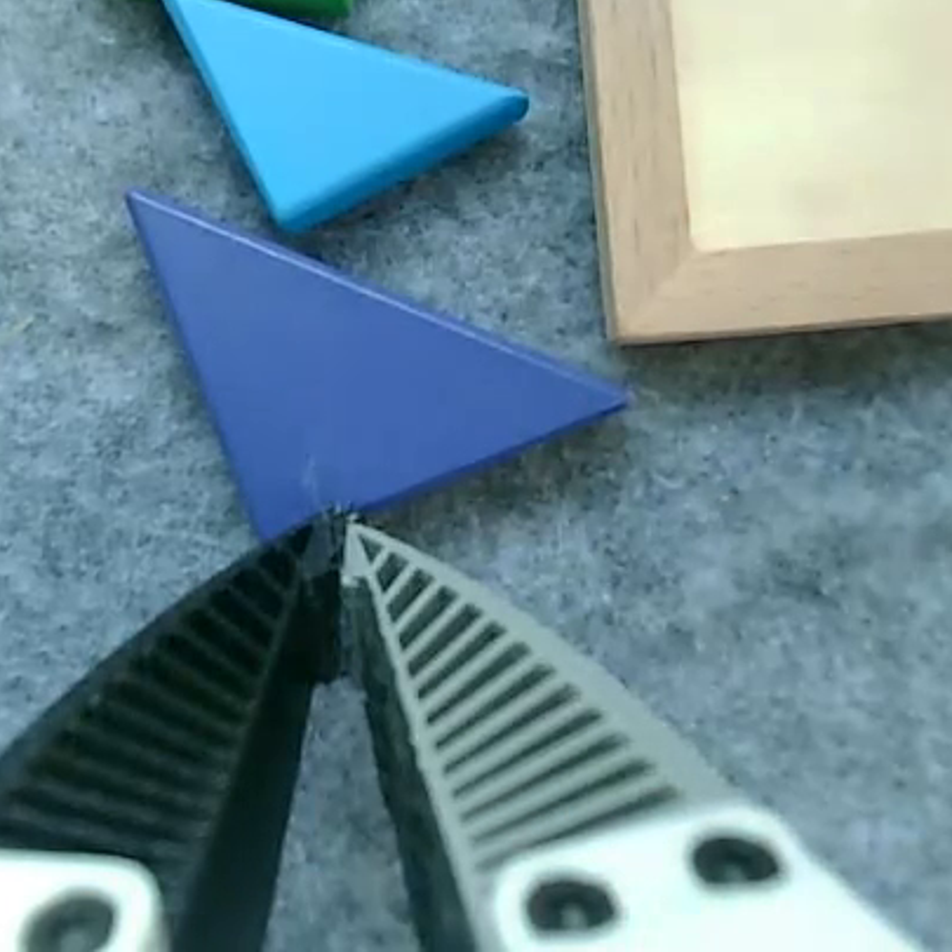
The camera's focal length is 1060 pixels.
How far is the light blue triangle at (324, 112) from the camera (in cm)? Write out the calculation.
Real size: about 2.4 cm
Endpoints: (289, 230), (348, 37)
Apparent size = sqrt((348 - 289)^2 + (230 - 37)^2) = 202 px
Distance from the camera = focal length * real size / apparent size = 1060 * 2.4 / 202 = 12.6 cm
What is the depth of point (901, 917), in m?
0.125
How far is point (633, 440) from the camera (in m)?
0.130
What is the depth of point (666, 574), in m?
0.129
